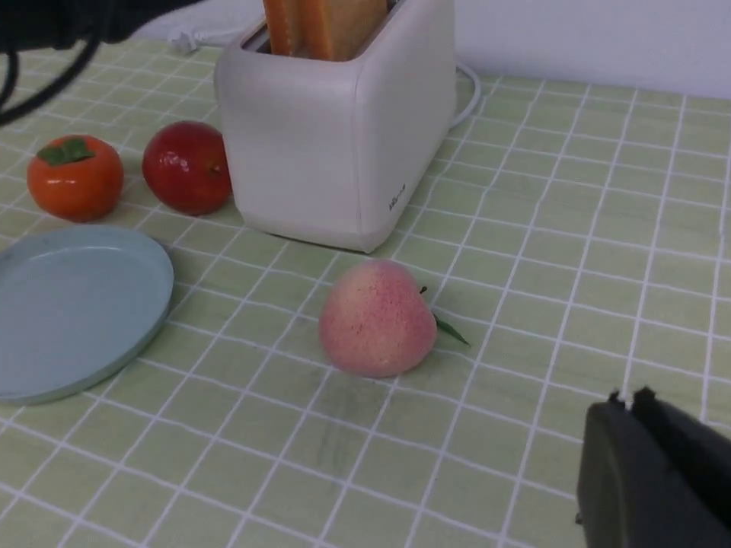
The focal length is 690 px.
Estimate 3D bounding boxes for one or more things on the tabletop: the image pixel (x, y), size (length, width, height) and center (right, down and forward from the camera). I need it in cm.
- pink peach: [375, 320]; [6.5, 5.8, 7.5]; [0.7, 4.2, 45.9] cm

